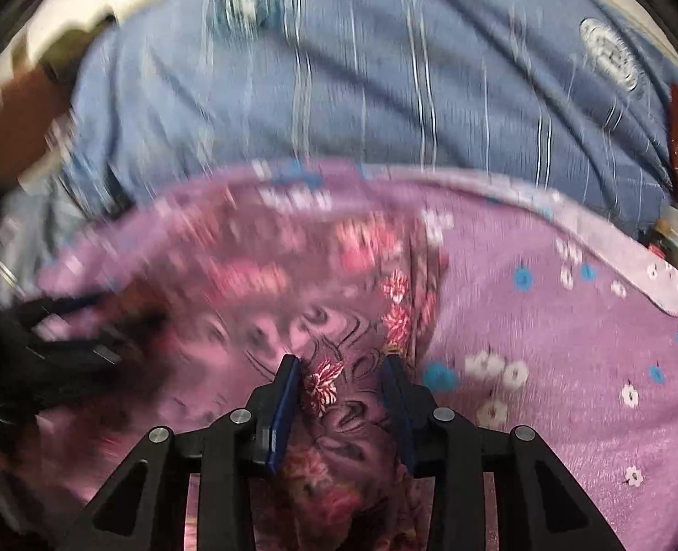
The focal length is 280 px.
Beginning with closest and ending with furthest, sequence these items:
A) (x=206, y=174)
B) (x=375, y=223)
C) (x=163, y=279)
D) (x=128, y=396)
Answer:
1. (x=128, y=396)
2. (x=163, y=279)
3. (x=375, y=223)
4. (x=206, y=174)

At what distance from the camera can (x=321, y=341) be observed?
129 mm

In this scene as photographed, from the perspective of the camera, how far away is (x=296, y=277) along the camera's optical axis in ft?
0.585

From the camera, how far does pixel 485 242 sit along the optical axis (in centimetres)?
24.2

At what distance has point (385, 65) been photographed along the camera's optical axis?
25.4 cm

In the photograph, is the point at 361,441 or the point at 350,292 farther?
the point at 350,292

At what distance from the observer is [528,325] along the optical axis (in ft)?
0.557

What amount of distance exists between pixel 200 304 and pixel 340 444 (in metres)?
0.115

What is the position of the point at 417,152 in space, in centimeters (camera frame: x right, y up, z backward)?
(9.1, 14.4, -29.6)

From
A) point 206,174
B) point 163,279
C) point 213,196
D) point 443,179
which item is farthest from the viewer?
point 206,174

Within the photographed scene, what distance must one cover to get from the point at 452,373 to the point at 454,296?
6.3 cm

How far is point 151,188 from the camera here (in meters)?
0.380

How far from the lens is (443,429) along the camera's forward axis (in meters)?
0.067

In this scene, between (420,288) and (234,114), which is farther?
(234,114)

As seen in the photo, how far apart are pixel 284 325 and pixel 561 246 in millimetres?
267

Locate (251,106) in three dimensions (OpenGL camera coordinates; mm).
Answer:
(-114, 222, -306)

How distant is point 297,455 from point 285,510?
23 millimetres

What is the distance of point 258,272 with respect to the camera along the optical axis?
0.620 feet

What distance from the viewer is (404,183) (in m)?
0.299

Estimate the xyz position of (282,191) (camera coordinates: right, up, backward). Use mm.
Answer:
(-68, 102, -324)

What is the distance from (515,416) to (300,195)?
30.8 centimetres

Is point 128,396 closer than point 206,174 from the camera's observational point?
Yes

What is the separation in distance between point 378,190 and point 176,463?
29.6 cm
